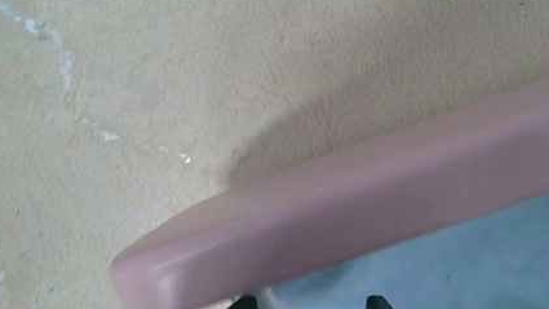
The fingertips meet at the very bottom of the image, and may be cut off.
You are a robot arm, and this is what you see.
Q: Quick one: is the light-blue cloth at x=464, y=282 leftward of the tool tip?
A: No
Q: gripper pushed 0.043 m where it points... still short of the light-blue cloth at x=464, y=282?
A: No
